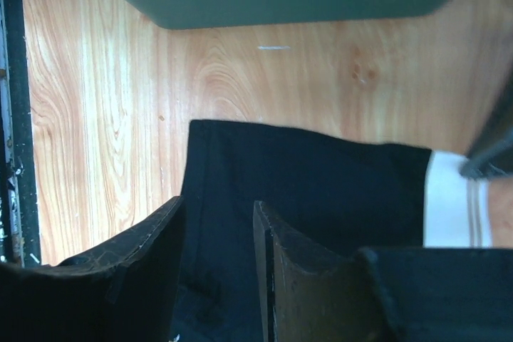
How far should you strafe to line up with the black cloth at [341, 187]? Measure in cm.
right: 8.6
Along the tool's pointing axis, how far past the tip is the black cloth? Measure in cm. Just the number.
5.0
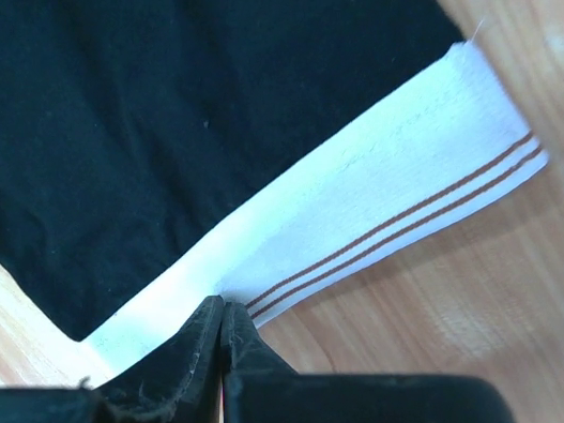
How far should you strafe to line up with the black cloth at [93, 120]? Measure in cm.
left: 4.3
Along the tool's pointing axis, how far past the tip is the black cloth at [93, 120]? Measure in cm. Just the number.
4.8
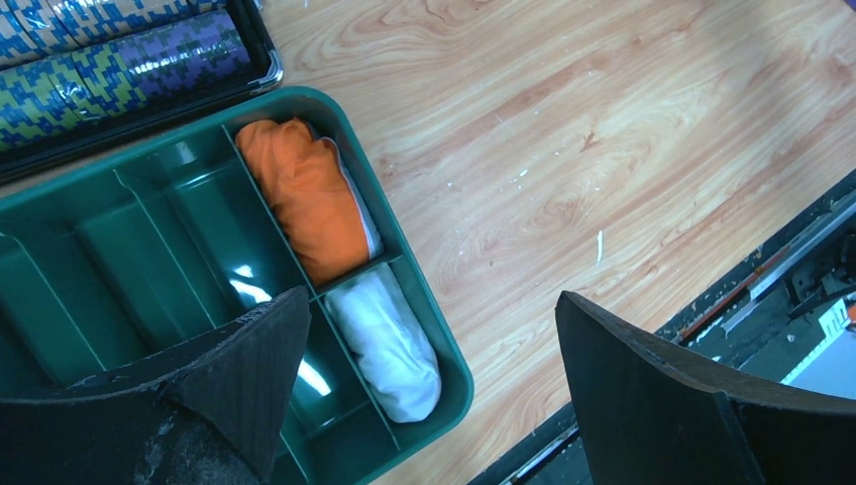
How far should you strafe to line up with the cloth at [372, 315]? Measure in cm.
left: 4.3
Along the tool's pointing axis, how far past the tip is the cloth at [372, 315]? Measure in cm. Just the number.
7.3
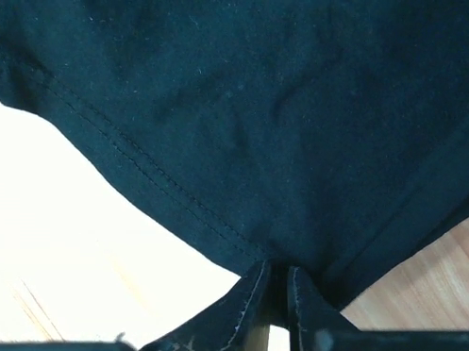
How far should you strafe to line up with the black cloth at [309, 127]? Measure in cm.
right: 1.1
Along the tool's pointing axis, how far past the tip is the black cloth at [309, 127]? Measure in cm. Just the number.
3.6
